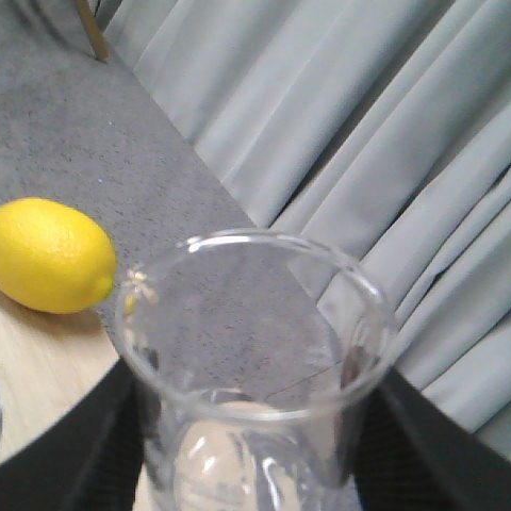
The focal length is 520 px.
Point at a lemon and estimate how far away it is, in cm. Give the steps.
Position in the image: (46, 252)
Endpoints: (34, 309), (60, 203)
Span in pixels = sqrt((60 - 34)**2 + (309 - 203)**2) = 109 px
Actual span ~ 6.6 cm
Distance from the camera = focal length * actual span / span in pixels = 520 * 6.6 / 109 = 31.5 cm
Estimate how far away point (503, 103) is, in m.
0.532
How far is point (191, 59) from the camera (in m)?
0.760
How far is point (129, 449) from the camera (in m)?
0.092
